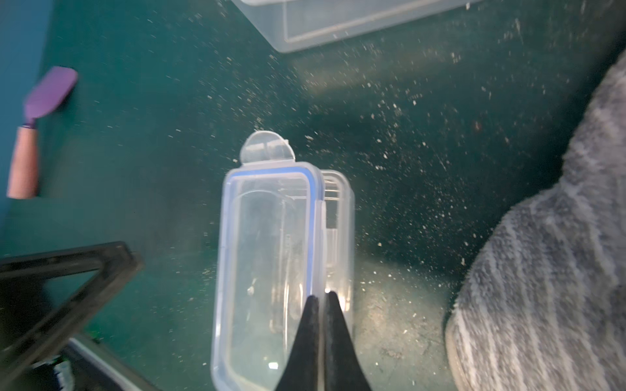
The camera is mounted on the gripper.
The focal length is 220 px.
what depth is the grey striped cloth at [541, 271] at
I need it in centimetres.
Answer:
12.0 centimetres
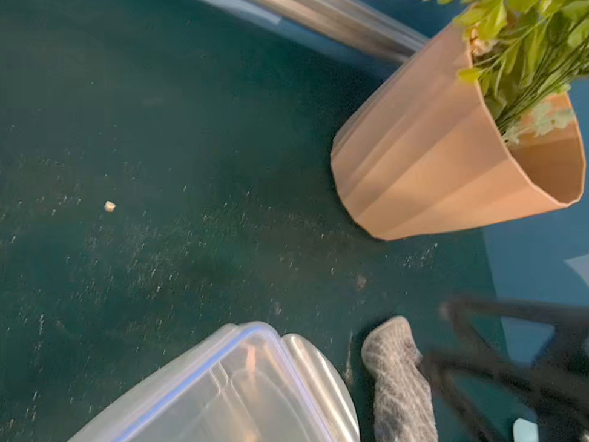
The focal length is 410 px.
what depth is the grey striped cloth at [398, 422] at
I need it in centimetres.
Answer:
40.0 centimetres
